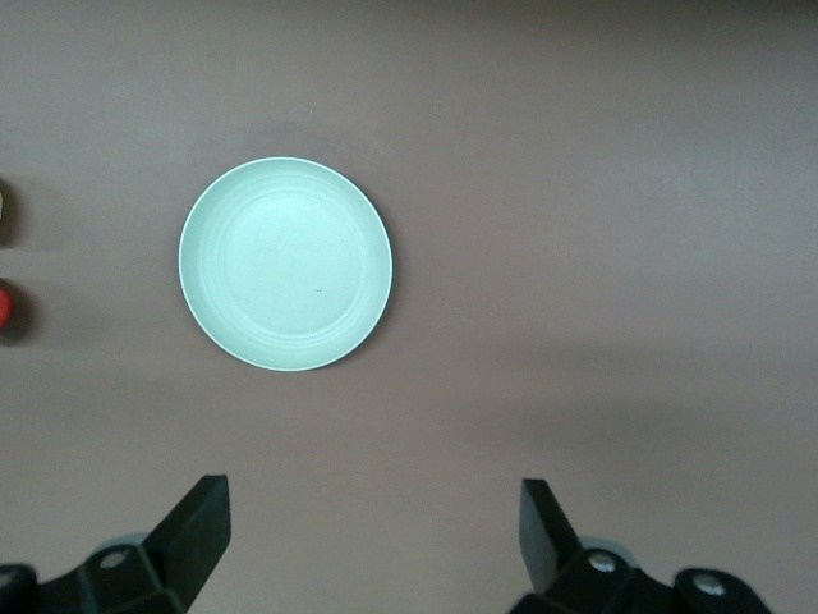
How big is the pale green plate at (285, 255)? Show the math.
True span ≈ 22.7 cm
Edges: (285, 157), (285, 370)
Span in pixels = 370 − 157 = 213 px
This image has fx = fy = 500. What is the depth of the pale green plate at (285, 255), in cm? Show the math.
Depth = focal length × true span / span in pixels = 500 × 22.7 / 213 = 53.3 cm
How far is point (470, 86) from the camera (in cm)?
51.7
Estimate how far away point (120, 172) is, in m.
0.532
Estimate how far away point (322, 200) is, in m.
0.531
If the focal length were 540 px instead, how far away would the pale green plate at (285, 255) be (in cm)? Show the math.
Depth = focal length × true span / span in pixels = 540 × 22.7 / 213 = 57.5 cm
